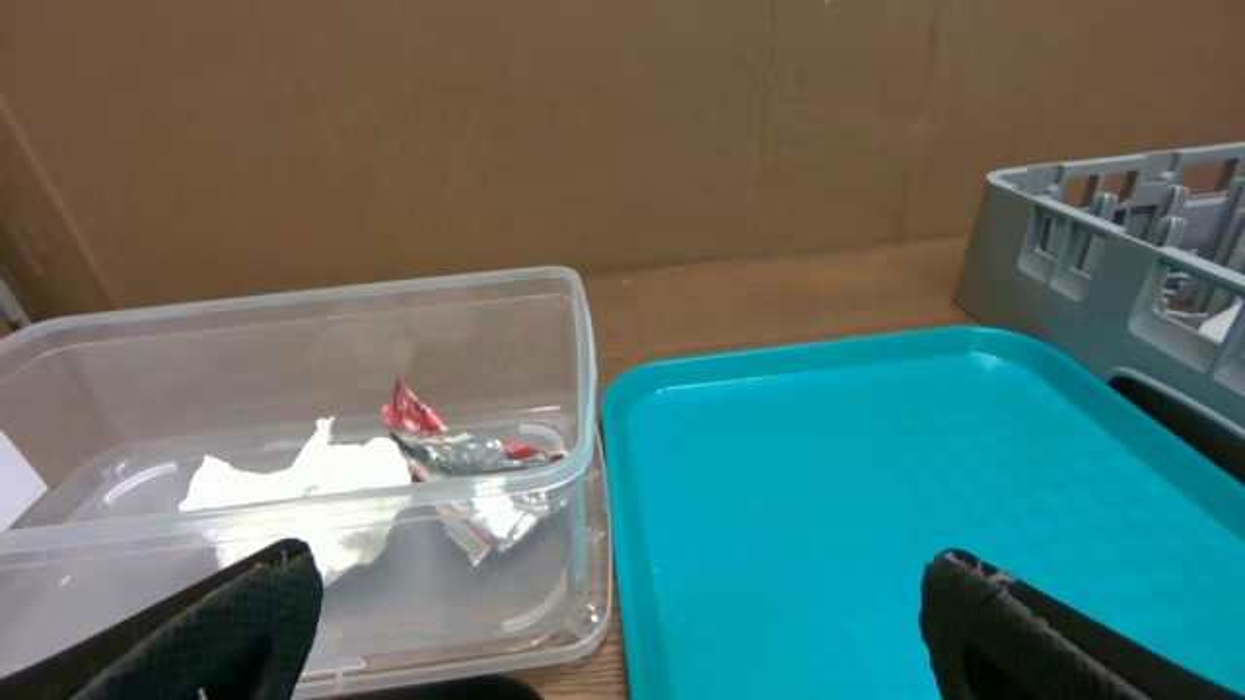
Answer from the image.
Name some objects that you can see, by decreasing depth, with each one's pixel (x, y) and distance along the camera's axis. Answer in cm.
1. clear plastic container: [115, 413], 38.6 cm
2. gray plastic dish rack: [1123, 265], 36.1 cm
3. red silver wrapper: [432, 454], 33.1 cm
4. turquoise tray: [779, 514], 32.6 cm
5. white crumpled tissue: [343, 541], 28.3 cm

